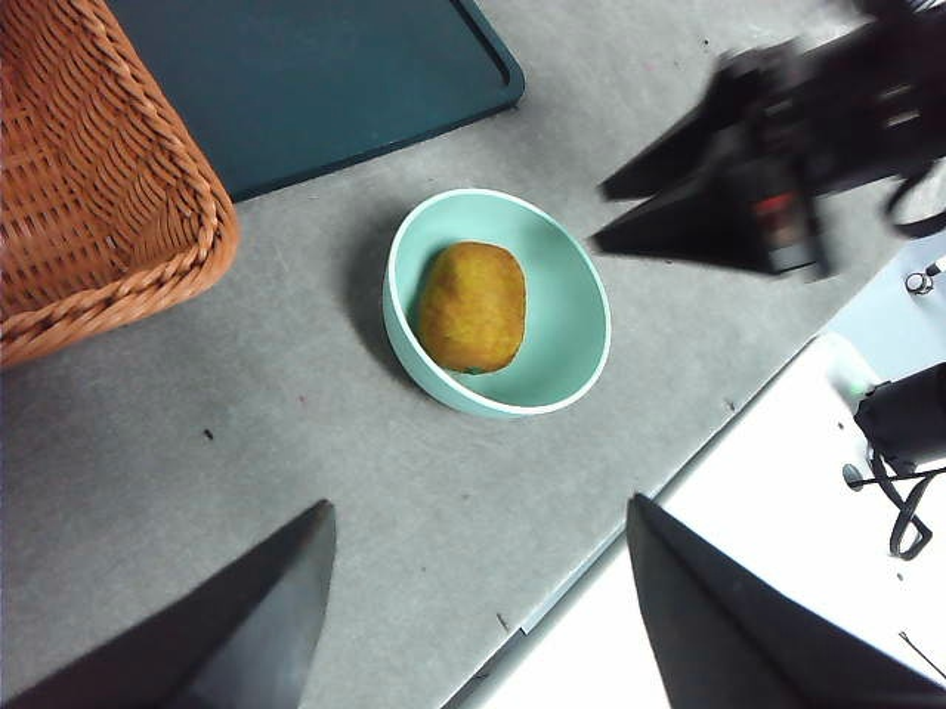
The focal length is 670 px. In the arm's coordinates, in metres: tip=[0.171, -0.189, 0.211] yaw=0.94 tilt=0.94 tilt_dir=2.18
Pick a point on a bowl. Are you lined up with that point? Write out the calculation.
Bowl: at (565, 309)
Where the gripper would land, going straight down: (297, 638)
Gap right in the picture ≈ 0.117 m
Gap up in the picture ≈ 0.170 m
Picture right, in the arm's axes = (cos(yaw), sin(yaw)) = (cos(0.94), sin(0.94)) = (0.590, 0.808)
Picture up, in the arm's axes = (-sin(yaw), cos(yaw)) = (-0.808, 0.590)
Move = gap right × picture right + gap up × picture up = 0.117 × (0.590, 0.808) + 0.170 × (-0.808, 0.590) = (-0.068, 0.195) m
Goal = tip + move = (0.171, -0.189) + (-0.068, 0.195) = (0.103, 0.006) m
Distance to move = √((-0.068)² + 0.195²) = 0.207 m
Lined up (within 0.02 m)? 0.207 ≥ 0.02, so no
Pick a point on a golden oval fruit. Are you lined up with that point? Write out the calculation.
Golden oval fruit: at (470, 307)
Where the gripper would land, going straight down: (297, 638)
Gap right in the picture ≈ 0.054 m
Gap up in the picture ≈ 0.146 m
Picture right, in the arm's axes = (cos(yaw), sin(yaw)) = (cos(0.94), sin(0.94)) = (0.590, 0.808)
Picture up, in the arm's axes = (-sin(yaw), cos(yaw)) = (-0.808, 0.590)
Move = gap right × picture right + gap up × picture up = 0.054 × (0.590, 0.808) + 0.146 × (-0.808, 0.590) = (-0.086, 0.130) m
Goal = tip + move = (0.171, -0.189) + (-0.086, 0.130) = (0.085, -0.059) m
Distance to move = √((-0.086)² + 0.130²) = 0.156 m
Lined up (within 0.02 m)? 0.156 ≥ 0.02, so no
